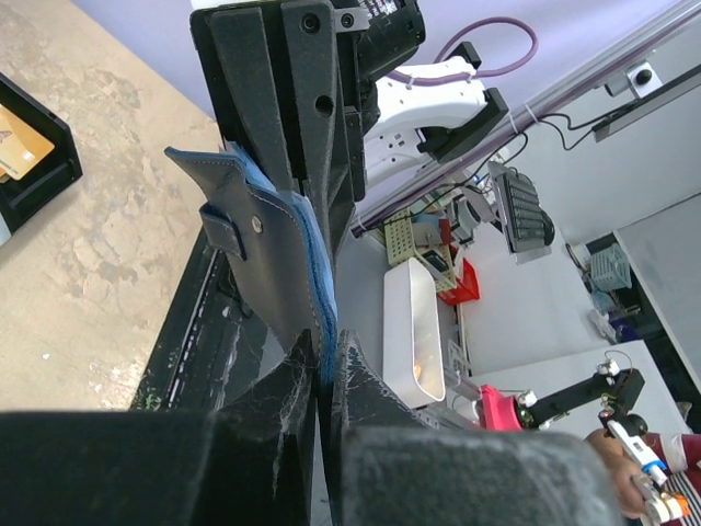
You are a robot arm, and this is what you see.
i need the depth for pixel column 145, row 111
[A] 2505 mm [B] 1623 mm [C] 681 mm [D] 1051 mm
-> C
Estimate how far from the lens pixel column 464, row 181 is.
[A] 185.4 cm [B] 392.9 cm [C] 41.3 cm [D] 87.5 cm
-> D
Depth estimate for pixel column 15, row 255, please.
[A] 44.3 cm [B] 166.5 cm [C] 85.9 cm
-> A
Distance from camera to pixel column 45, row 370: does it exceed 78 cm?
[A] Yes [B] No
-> B
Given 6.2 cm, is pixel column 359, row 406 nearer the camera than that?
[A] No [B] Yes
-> A
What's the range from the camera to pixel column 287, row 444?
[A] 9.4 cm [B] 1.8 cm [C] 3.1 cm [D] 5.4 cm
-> D
